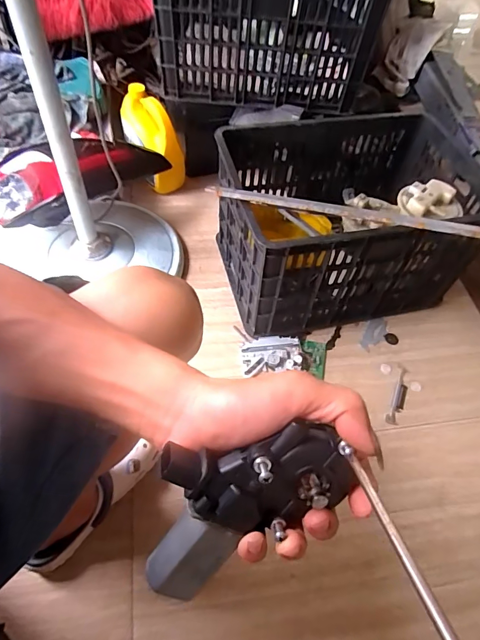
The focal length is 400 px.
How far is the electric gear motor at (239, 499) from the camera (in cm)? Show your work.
Endpoints: (145, 570), (345, 444)
Actual span: about 14.6 cm
Span in the image = sqrt((345 - 145)^2 + (570 - 444)^2) = 236 px
Depth = focal length * actual span / span in the image = 400 * 14.6 / 236 = 24.7 cm
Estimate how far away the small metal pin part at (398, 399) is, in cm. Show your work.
Endpoints: (406, 368), (390, 424)
Actual span: about 11.4 cm
Span in the image = sqrt((406 - 390)^2 + (424 - 368)^2) = 58 px
Depth = focal length * actual span / span in the image = 400 * 11.4 / 58 = 78.6 cm
